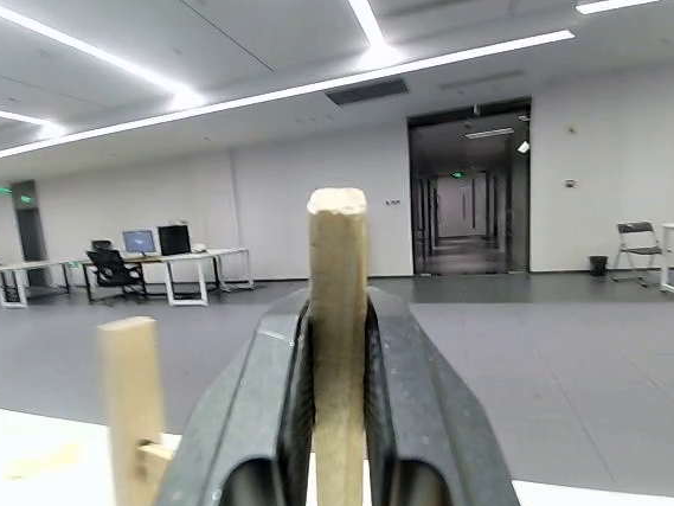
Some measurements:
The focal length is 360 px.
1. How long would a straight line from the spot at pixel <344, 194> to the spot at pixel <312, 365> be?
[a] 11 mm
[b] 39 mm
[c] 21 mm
b
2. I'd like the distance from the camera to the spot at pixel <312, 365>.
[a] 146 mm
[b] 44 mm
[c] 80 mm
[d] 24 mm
c
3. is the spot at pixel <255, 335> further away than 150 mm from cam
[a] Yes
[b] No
b
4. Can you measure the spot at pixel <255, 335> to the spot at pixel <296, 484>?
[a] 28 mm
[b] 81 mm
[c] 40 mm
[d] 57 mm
a
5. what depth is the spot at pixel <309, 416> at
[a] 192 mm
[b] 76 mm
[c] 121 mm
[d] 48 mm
b
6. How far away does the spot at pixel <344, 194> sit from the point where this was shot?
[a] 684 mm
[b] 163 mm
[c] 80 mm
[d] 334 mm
c
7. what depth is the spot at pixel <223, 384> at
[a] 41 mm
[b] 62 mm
b
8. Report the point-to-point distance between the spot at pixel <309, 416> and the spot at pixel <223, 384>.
23 mm
